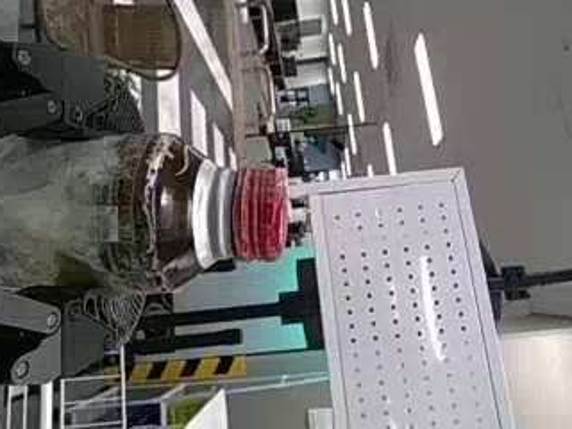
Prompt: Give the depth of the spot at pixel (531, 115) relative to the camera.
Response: 2.50 metres.

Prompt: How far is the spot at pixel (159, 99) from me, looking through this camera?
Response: 3.47 metres.

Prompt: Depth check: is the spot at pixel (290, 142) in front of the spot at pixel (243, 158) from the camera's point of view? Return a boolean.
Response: False

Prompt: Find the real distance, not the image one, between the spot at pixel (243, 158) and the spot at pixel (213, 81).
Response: 1.50 metres.

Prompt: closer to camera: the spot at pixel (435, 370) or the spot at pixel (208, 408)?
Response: The spot at pixel (435, 370).

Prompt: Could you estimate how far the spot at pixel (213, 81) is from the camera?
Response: 5.70 metres.

